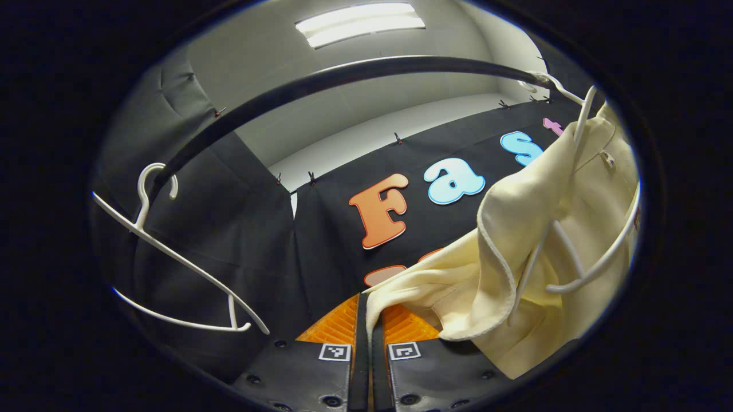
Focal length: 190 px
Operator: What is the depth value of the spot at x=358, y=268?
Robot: 631 millimeters
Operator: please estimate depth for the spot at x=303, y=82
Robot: 93 millimeters
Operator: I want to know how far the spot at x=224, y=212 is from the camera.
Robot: 521 millimeters
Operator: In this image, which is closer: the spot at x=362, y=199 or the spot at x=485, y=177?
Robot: the spot at x=485, y=177
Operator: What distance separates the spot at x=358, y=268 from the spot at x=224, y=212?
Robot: 555 millimeters
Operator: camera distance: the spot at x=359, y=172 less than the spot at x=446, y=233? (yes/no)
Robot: no
